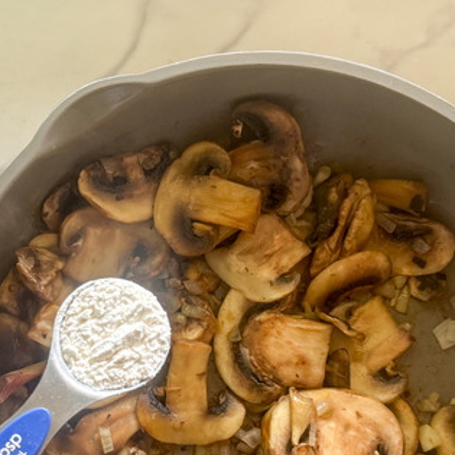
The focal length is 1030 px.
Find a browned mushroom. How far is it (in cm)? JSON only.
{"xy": [270, 156], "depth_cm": 41.6}
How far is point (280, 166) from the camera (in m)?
0.418
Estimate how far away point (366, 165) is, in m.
0.431
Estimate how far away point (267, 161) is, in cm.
41.8
